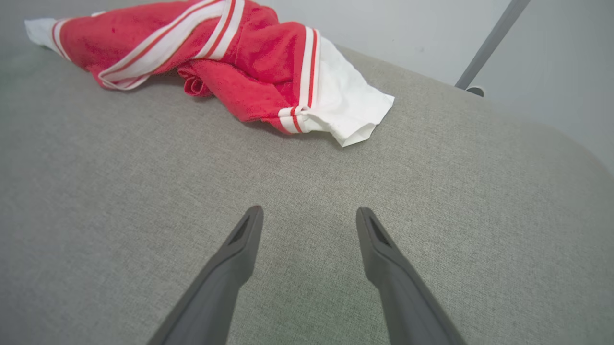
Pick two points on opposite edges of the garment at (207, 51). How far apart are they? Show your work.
Actual size ≈ 34.9 cm
Endpoints: (73, 18), (394, 98)
Size in pixels = √((394 - 73)² + (98 - 18)²) = 331 px
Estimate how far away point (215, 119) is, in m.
0.242
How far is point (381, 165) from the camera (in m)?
0.235
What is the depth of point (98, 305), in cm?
15.8
